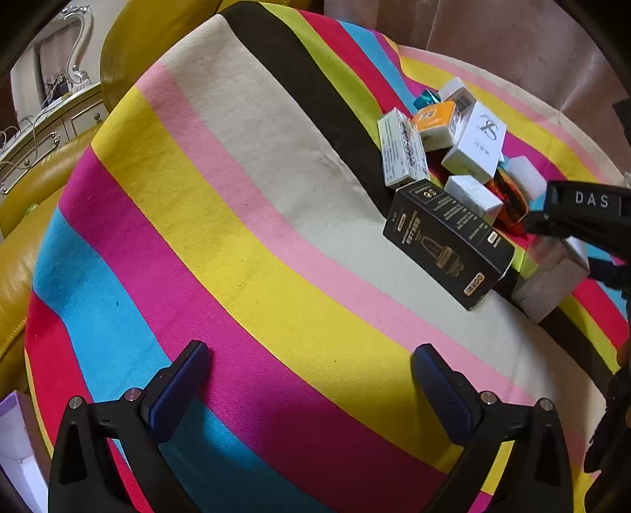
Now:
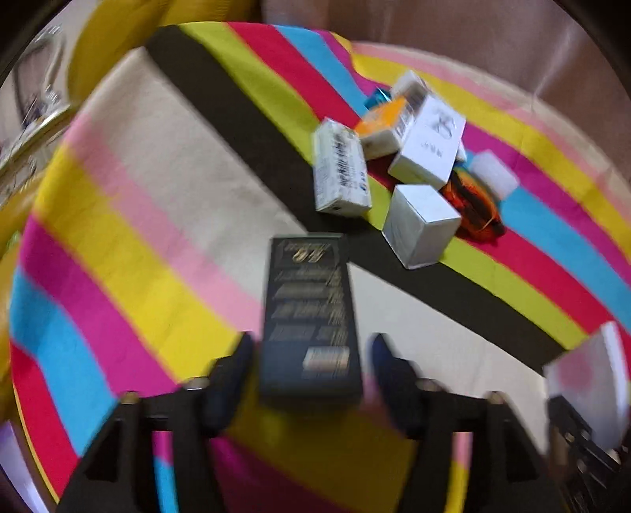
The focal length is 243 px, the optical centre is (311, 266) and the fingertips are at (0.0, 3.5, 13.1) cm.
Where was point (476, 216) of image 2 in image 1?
[513, 211]
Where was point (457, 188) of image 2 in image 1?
[499, 184]
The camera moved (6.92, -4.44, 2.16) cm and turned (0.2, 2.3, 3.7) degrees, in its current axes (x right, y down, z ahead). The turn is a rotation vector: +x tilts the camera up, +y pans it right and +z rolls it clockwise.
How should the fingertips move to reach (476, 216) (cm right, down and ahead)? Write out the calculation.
Match in image 1: (513, 211)
Lens distortion: too large to triangulate
Depth by eye ≈ 17.1 cm
Right of the camera ≈ 14.2 cm
Down from the camera ≈ -4.3 cm
From the fingertips = (right, down, depth) - fingertips = (14.2, -4.3, 17.1) - (0.0, 3.5, 13.1) = (14.2, -7.8, 4.0) cm
Between the fingers? no
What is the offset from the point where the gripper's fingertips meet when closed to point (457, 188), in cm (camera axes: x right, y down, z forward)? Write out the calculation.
Match in image 1: (499, 184)
Lens distortion: too large to triangulate
Depth by eye ≈ 16.8 cm
Right of the camera ≈ 12.2 cm
Down from the camera ≈ -6.5 cm
From the fingertips = (right, down, depth) - fingertips = (12.2, -6.5, 16.8) - (0.0, 3.5, 13.1) = (12.2, -10.0, 3.7) cm
Between the fingers? no
